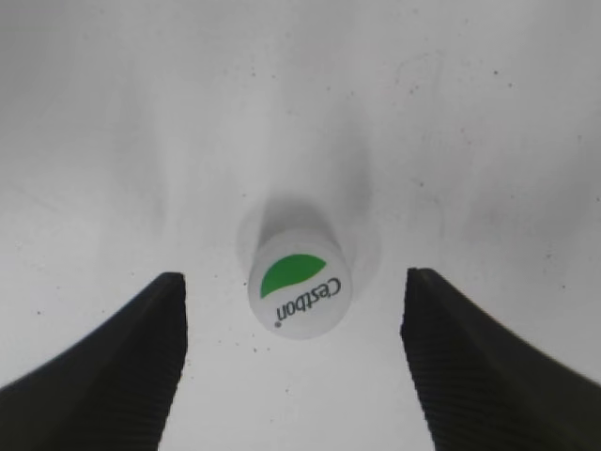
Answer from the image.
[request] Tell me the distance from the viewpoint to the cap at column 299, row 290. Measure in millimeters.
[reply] 130 mm
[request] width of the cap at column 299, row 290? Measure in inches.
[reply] 1.1 in
